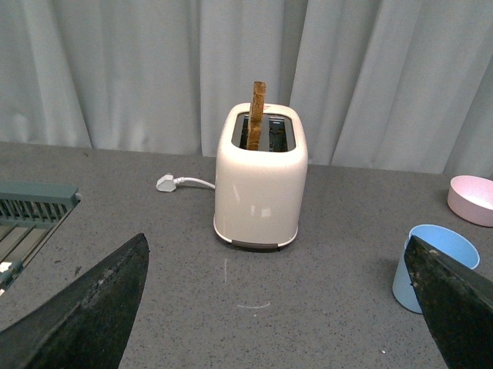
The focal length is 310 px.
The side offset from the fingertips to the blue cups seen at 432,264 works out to 1.7 inches right.
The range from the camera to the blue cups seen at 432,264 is 3.4 inches.
